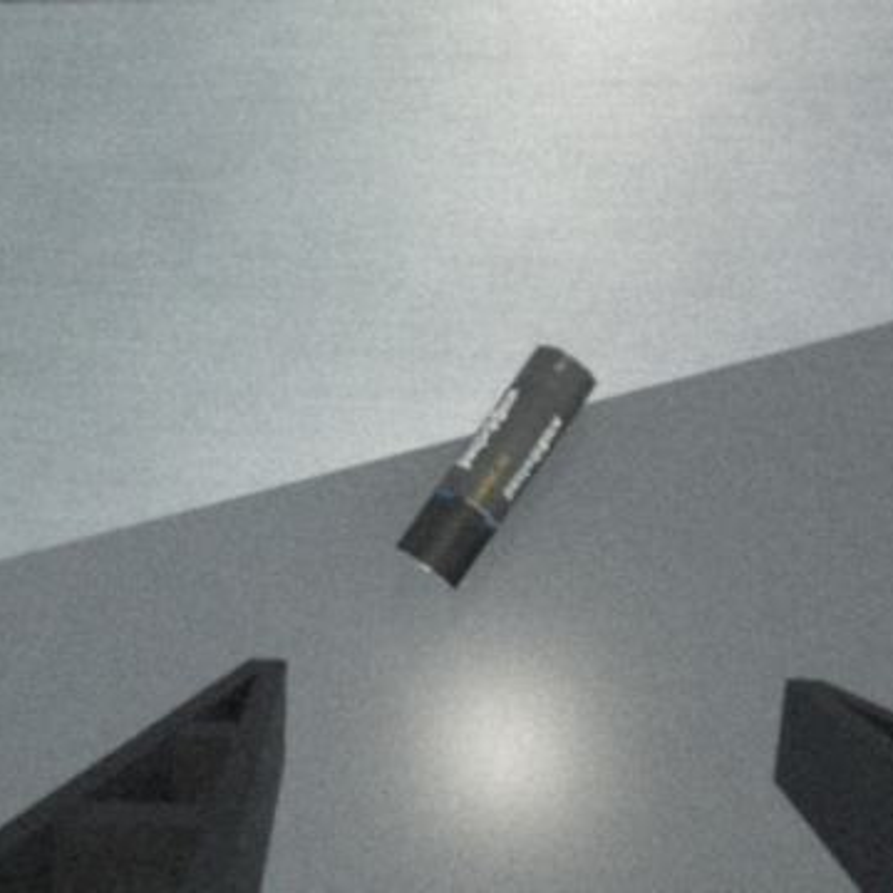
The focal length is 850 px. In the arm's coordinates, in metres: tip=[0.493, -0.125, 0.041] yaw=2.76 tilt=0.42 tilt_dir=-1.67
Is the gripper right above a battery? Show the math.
Battery: at (497, 465)
Where the gripper would land: (508, 698)
Error right in the image ~ -0.002 m
Error up in the image ~ 0.042 m
Image right, in the arm's axes = (cos(yaw), sin(yaw)) = (cos(2.76), sin(2.76)) = (-0.928, 0.372)
Image up, in the arm's axes = (-sin(yaw), cos(yaw)) = (-0.372, -0.928)
Move = error right * image right + error up * image up = -0.002 * (-0.928, 0.372) + 0.042 * (-0.372, -0.928) = (-0.014, -0.040) m
New position = tip + move = (0.493, -0.125) + (-0.014, -0.040) = (0.479, -0.165) m
Distance to move = sqrt((-0.014)**2 + (-0.040)**2) = 0.042 m
Lined up (within 0.02 m)? 0.042 >= 0.02, so no
